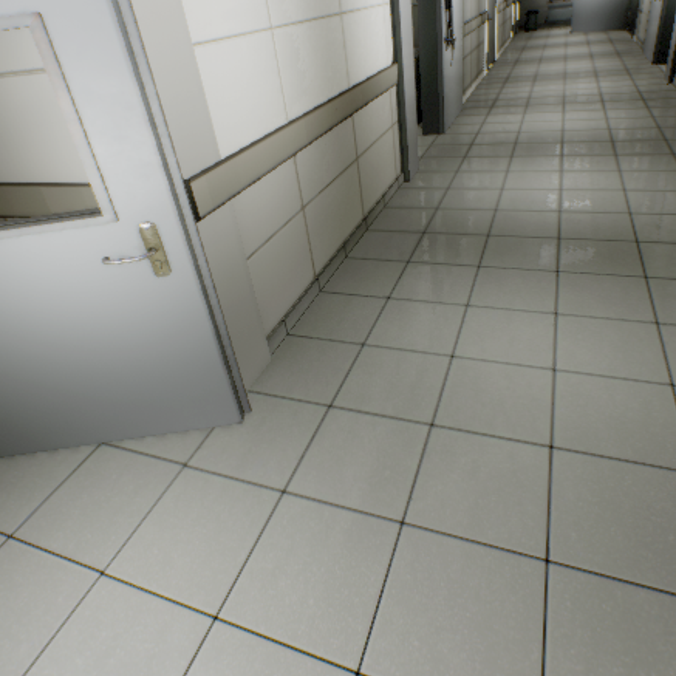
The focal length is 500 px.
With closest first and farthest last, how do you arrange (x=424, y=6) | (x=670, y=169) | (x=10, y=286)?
(x=10, y=286)
(x=670, y=169)
(x=424, y=6)

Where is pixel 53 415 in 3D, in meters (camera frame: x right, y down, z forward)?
(-1.29, 0.34, 2.31)

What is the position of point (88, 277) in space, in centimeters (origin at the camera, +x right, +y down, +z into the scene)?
(-96, -24, 192)

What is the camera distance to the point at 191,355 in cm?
216

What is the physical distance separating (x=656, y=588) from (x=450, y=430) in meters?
0.88

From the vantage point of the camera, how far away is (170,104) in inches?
72.1

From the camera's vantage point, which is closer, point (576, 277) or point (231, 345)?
point (231, 345)

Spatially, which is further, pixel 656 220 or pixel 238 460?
pixel 656 220

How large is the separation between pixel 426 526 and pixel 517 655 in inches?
18.5

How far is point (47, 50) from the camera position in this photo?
1.44 m

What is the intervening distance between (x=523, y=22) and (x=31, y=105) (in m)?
18.1

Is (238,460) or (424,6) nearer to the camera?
(238,460)

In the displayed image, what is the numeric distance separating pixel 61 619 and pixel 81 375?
35.3 inches

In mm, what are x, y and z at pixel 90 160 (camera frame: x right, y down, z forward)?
(-843, -611, 1642)

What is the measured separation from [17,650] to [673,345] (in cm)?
300

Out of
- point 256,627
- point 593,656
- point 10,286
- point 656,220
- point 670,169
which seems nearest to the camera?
point 593,656

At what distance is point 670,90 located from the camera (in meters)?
6.64

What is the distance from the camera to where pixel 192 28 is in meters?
1.91

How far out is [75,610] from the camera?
1.84 meters

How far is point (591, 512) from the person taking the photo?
73.0 inches

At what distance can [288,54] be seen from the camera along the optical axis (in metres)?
2.61

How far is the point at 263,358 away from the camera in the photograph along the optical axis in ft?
9.03

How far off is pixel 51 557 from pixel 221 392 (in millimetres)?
870
